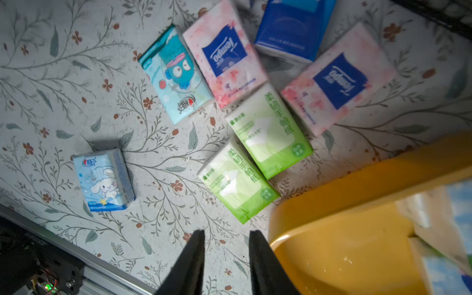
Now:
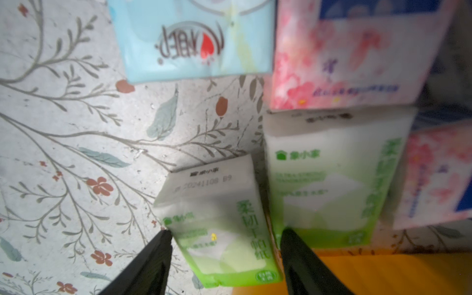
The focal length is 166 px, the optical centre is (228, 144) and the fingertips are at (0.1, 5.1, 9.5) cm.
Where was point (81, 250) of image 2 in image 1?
[177, 235]
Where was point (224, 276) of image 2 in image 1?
[245, 204]
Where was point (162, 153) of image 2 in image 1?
[197, 155]
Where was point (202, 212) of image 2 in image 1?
[216, 165]
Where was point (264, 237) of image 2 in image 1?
[249, 166]
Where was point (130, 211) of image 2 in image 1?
[193, 196]
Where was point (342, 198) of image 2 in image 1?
[269, 129]
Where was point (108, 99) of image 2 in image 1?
[171, 140]
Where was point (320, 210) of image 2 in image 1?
[266, 141]
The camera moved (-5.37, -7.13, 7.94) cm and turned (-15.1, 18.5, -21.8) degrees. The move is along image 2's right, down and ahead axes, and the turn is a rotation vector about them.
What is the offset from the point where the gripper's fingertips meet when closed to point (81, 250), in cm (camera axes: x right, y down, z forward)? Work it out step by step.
In image 1: (177, 235)
Lens distortion: small
Corrected for the turn = (177, 235) rotated by (15.1, -18.5, 21.8) degrees = (92, 159)
Shift in y = 159 − 250 = -91 px
Pixels from centre = 159 − 144 = 15 px
Depth = (focal length × move down − pixels from centre × move ahead) ÷ shift = (166 × (-7.13) − 15 × 7.94) ÷ (-91) = (-1183.58 − 119.1) ÷ (-91) = -1302.68 ÷ (-91) = 14.3 cm
Right of the camera ≈ -12.8 cm
Down from the camera ≈ 8.6 cm
From the fingertips = (right, down, depth) − fingertips = (-12.8, 8.6, 14.3) − (0.1, 5.1, 9.5) = (-12.9, 3.5, 4.8) cm
Between the fingers? no
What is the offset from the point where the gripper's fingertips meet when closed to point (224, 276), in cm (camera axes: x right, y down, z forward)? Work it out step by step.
In image 1: (245, 204)
Lens distortion: small
Corrected for the turn = (245, 204) rotated by (15.1, -18.5, 21.8) degrees = (177, 152)
Shift in y = 152 − 276 = -124 px
Pixels from centre = 152 − 144 = 8 px
Depth = (focal length × move down − pixels from centre × move ahead) ÷ shift = (166 × (-7.13) − 8 × 7.94) ÷ (-124) = (-1183.58 − 63.52) ÷ (-124) = -1247.1 ÷ (-124) = 10.1 cm
Right of the camera ≈ -0.2 cm
Down from the camera ≈ 7.5 cm
From the fingertips = (right, down, depth) − fingertips = (-0.2, 7.5, 10.1) − (0.1, 5.1, 9.5) = (-0.3, 2.4, 0.6) cm
Between the fingers? no
